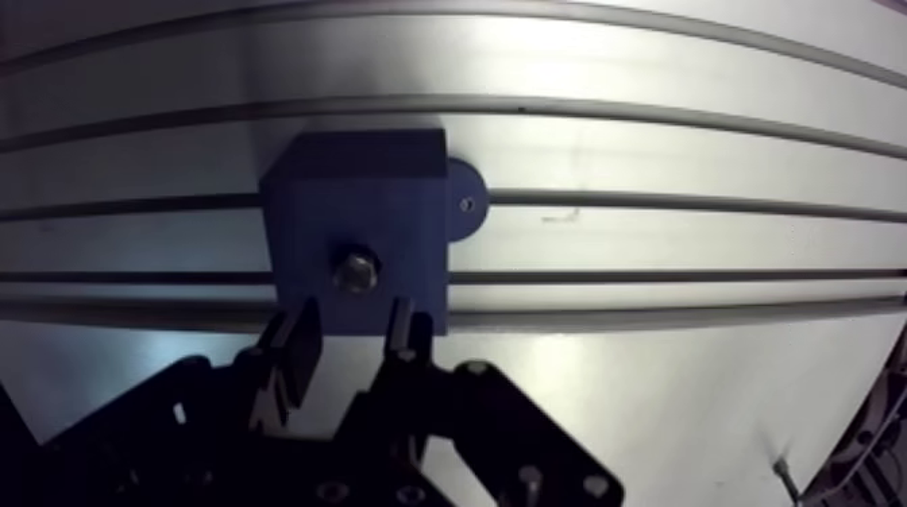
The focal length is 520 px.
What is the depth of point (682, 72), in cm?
23.5
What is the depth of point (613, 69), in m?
0.236
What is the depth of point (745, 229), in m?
0.282
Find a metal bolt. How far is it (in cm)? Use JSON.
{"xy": [356, 269], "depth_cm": 20.0}
